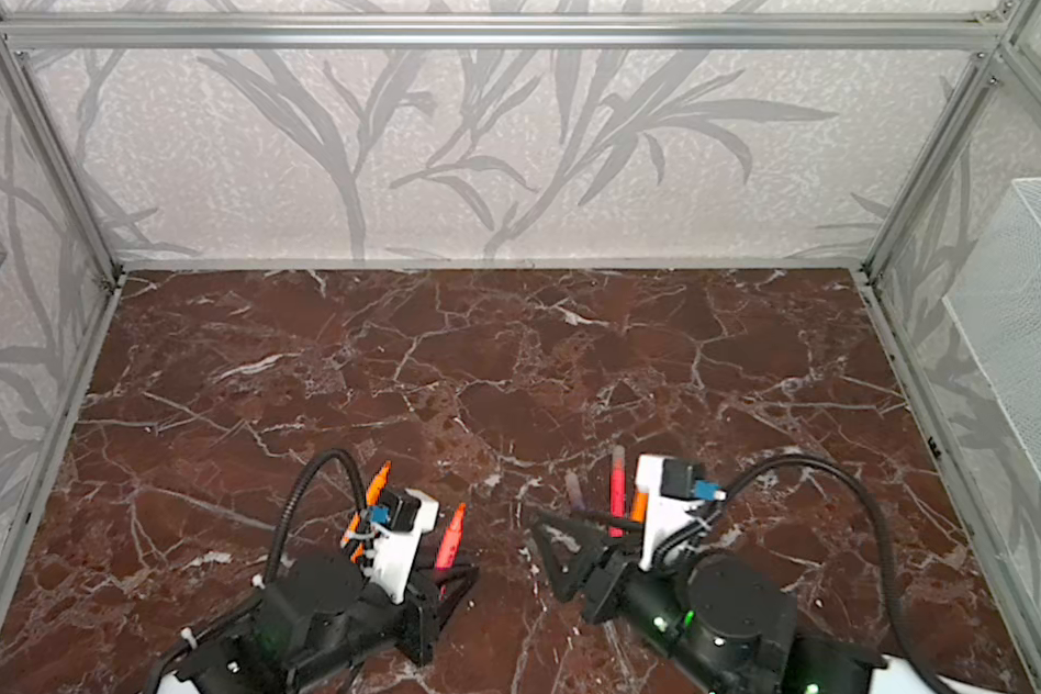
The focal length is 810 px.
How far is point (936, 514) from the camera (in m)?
0.97
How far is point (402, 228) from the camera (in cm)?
123.0
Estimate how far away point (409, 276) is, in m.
1.23
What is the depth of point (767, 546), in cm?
94.9
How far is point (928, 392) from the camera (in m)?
1.15
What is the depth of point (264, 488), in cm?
100.4
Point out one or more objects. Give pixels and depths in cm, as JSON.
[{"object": "aluminium frame crossbar", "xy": [388, 32], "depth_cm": 97.5}]
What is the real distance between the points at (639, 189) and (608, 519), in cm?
60.6
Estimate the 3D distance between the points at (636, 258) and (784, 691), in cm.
77.3
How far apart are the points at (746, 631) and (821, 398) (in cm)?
63.9
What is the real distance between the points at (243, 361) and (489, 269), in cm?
38.9
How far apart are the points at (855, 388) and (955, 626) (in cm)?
32.8
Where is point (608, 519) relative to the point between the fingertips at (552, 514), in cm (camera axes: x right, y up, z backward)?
5.1, -0.5, 0.0
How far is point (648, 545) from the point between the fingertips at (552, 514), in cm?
10.8
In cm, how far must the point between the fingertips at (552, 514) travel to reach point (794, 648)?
22.1
